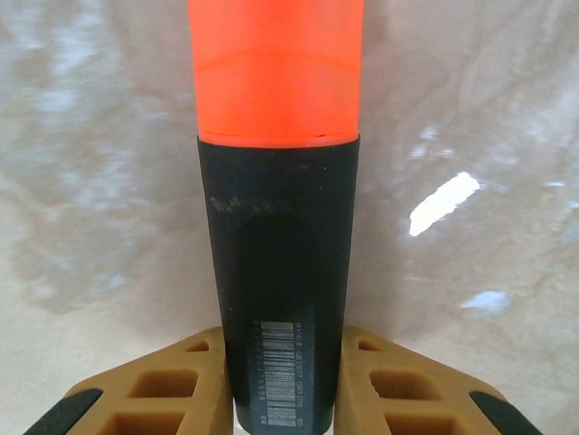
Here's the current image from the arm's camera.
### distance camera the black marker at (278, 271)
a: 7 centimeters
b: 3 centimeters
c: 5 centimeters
a

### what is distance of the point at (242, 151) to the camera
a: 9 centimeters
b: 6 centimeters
b

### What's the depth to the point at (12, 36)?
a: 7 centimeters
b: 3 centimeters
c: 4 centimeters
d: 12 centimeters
a

